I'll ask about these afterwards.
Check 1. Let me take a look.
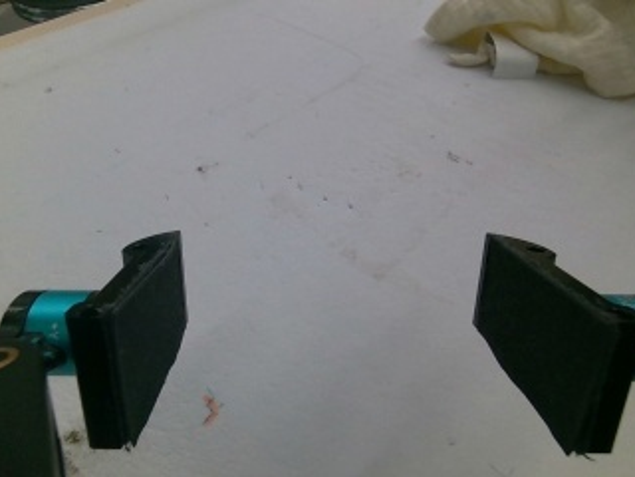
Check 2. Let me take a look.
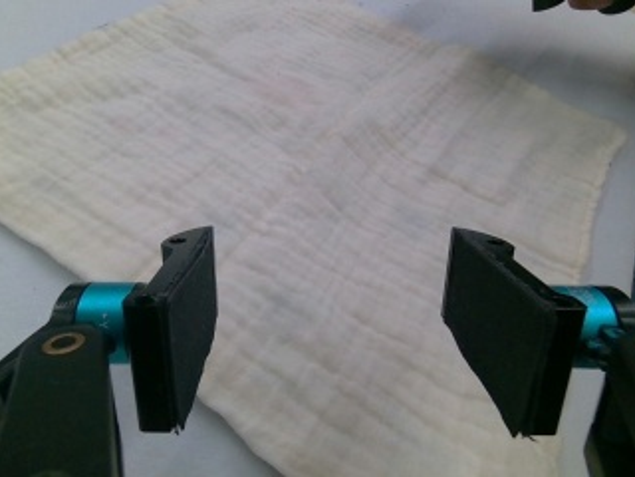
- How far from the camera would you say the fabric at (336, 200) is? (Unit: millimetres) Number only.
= 211
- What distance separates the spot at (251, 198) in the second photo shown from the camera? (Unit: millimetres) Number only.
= 201
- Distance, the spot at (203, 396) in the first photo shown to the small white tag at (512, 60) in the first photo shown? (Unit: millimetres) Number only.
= 302
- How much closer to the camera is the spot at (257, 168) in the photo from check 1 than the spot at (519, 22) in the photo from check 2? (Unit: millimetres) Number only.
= 142
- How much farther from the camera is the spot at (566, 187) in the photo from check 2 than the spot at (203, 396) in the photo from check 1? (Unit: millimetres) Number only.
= 92
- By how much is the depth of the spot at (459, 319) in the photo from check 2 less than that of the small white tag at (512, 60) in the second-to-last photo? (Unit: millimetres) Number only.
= 217
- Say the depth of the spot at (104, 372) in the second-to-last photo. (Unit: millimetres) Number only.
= 68
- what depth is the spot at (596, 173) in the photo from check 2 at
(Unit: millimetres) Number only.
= 269
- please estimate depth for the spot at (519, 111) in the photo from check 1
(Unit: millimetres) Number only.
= 292
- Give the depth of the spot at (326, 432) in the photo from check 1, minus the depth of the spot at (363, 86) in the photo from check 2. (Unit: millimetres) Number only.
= -124
